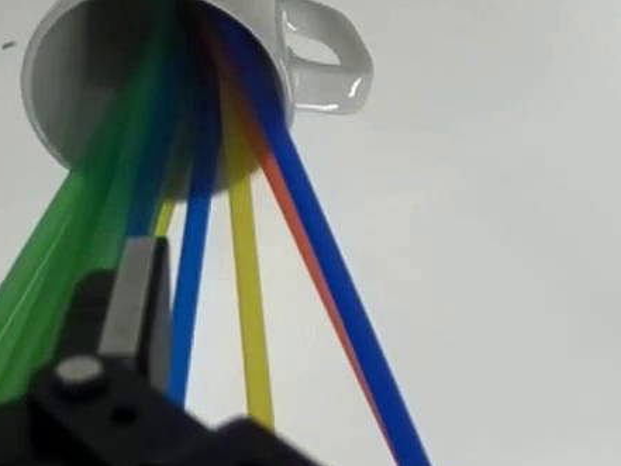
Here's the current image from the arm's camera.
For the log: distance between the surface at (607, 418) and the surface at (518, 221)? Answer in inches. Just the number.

7

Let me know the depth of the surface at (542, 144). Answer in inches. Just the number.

18

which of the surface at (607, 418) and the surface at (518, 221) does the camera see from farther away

surface at (607, 418)

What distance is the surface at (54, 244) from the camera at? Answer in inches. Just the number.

12

